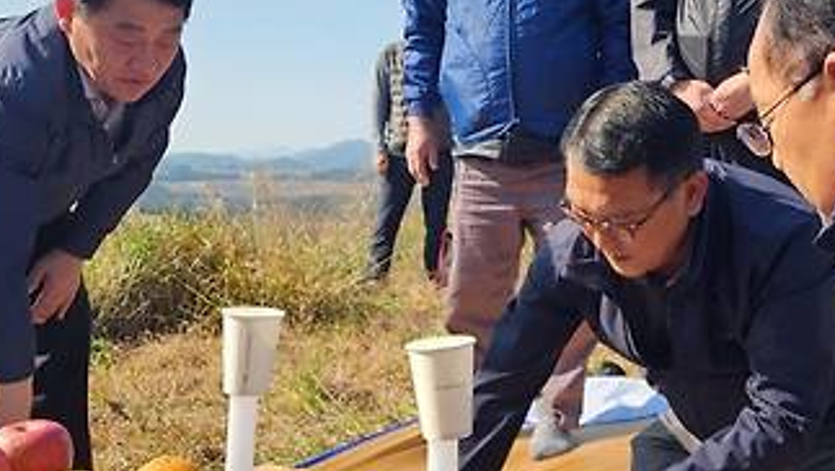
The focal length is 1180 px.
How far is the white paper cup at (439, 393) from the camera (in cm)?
171.7
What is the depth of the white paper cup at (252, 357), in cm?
194.8
